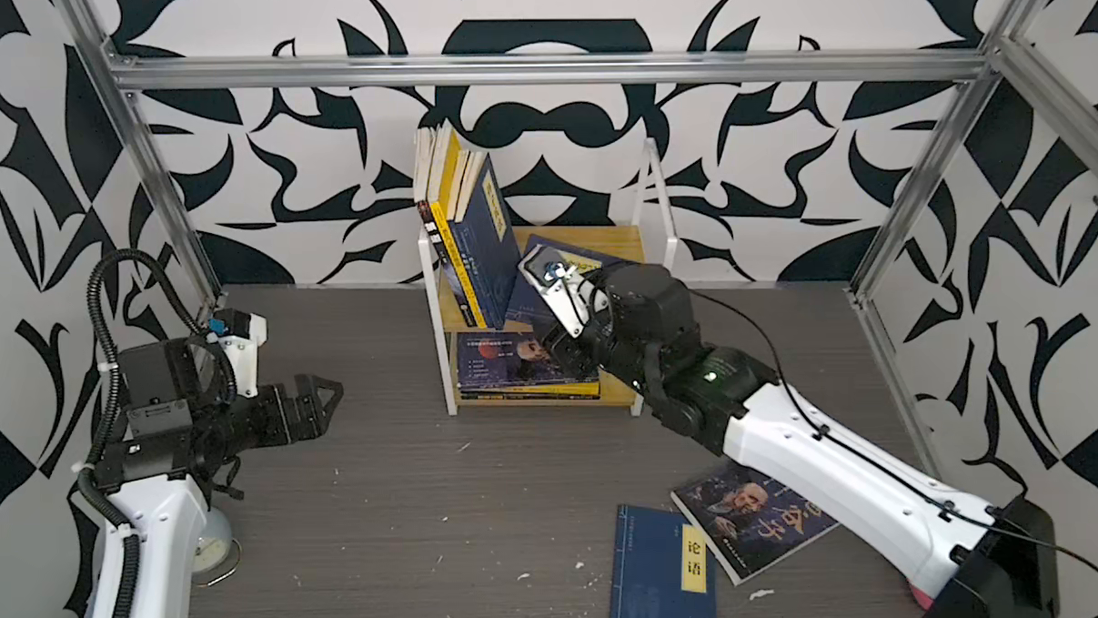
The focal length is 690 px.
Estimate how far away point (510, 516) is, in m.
0.96
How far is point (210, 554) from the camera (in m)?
0.88
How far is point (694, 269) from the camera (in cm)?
125.9
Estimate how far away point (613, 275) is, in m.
0.61
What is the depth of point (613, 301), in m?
0.59
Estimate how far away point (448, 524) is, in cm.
95.0
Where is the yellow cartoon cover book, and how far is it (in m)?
(453, 243), 0.793 m
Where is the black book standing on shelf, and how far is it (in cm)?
(430, 225), 77.2 cm
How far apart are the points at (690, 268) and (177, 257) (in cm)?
90.8
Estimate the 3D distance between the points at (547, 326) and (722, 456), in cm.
22.1
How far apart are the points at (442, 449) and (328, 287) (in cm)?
42.8
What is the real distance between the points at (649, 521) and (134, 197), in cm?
90.6
